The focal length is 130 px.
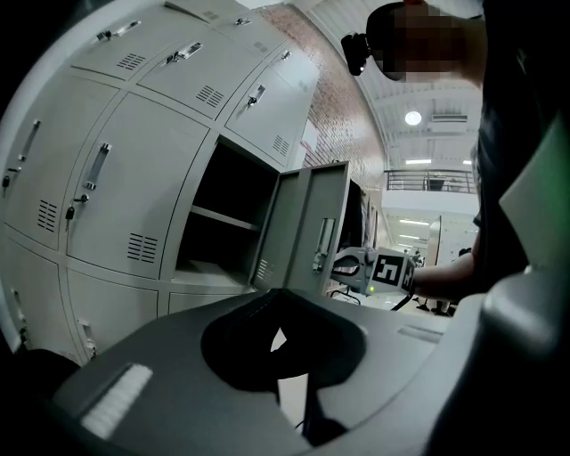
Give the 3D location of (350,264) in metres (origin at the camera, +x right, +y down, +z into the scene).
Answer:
(0.161, 0.091, 0.308)

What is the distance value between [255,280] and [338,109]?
9.013 feet

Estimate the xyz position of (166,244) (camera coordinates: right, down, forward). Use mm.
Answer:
(-284, 40, 258)

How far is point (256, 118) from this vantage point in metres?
0.376

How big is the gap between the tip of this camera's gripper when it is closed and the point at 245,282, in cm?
38.8

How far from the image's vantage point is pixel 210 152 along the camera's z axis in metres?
0.303

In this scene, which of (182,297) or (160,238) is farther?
(182,297)

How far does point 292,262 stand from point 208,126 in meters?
0.446

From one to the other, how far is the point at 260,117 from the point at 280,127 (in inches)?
3.78

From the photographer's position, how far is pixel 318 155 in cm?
144.1

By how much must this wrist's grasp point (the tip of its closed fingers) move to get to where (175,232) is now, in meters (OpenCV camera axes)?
(-0.273, -0.043, 0.161)

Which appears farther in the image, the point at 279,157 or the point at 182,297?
the point at 279,157

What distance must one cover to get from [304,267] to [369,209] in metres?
1.302

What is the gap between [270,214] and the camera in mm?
452

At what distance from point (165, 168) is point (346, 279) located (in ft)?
1.612

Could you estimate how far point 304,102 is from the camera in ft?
1.745

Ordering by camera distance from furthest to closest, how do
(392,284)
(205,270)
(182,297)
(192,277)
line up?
(205,270), (192,277), (182,297), (392,284)

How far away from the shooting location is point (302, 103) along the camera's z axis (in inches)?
20.70

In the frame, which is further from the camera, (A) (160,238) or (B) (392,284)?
(A) (160,238)

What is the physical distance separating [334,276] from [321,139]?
5.646ft

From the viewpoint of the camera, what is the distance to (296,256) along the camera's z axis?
1.225 ft

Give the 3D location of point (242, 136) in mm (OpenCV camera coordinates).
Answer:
(-130, -279, 356)

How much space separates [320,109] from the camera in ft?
4.606

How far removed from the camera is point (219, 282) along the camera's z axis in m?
0.375

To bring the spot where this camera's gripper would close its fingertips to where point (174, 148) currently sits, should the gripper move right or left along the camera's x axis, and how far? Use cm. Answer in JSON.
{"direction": "left", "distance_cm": 27.6}

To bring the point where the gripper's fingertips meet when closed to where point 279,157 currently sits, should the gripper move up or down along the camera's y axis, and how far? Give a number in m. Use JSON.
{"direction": "up", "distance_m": 0.312}

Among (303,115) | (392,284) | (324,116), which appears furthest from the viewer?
(324,116)
